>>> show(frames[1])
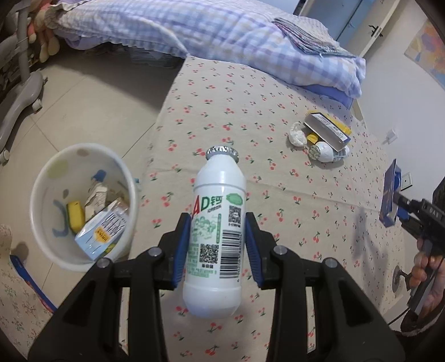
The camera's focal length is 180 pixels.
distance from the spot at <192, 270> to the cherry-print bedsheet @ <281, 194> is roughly 183 mm
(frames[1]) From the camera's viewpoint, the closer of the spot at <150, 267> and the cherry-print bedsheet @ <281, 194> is the spot at <150, 267>.
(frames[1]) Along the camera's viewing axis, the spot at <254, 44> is 350 mm out.
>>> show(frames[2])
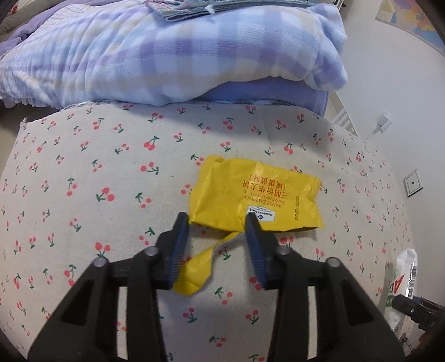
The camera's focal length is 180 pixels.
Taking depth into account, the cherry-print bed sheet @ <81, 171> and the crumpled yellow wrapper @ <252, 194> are 158 mm apart.
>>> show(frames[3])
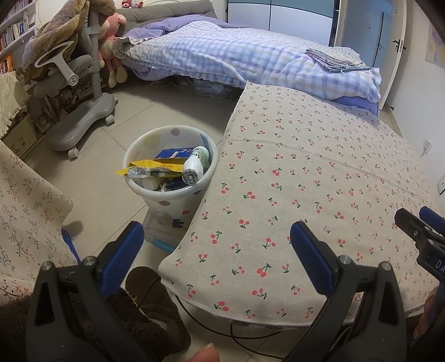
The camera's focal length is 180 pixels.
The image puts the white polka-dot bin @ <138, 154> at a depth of 346 mm.
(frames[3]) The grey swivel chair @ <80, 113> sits 820 mm from the camera.
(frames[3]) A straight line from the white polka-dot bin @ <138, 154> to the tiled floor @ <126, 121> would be 755 mm long.
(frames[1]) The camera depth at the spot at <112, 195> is 265 mm.
